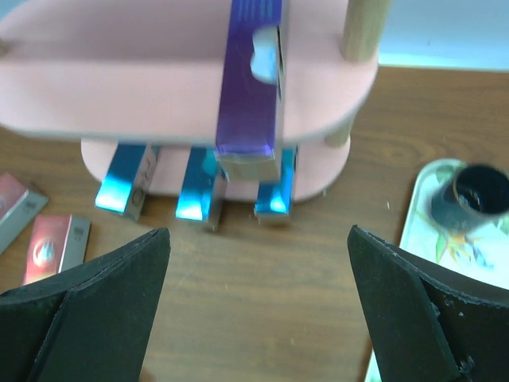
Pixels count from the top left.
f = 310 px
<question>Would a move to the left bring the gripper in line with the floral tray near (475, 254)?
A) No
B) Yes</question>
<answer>A</answer>
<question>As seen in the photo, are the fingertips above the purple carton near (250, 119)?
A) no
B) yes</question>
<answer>A</answer>
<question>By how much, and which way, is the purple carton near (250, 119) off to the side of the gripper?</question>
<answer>left: 0.6 cm</answer>
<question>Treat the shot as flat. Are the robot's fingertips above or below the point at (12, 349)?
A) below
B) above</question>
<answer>B</answer>
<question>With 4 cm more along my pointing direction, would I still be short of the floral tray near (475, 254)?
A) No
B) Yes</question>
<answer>B</answer>
